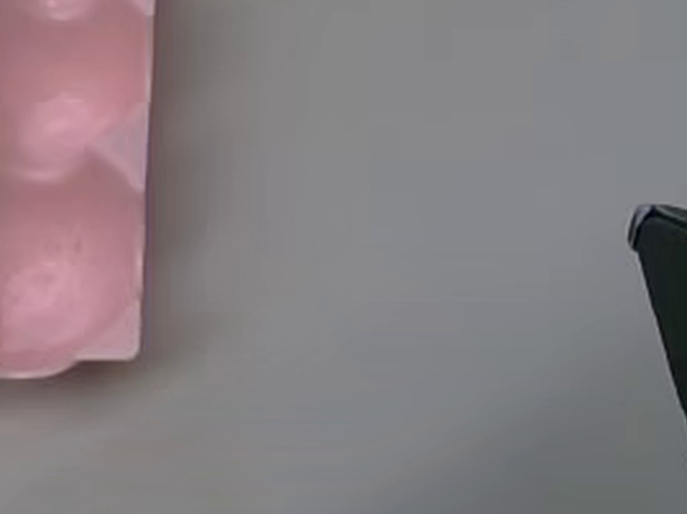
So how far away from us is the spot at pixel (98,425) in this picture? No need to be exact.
Roughly 19 centimetres.
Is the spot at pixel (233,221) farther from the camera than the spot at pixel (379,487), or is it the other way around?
The spot at pixel (233,221) is further.
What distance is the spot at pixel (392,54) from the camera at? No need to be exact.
The spot at pixel (392,54) sits about 25 centimetres away.
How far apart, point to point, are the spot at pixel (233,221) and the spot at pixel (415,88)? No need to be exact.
About 6 centimetres, straight-line.
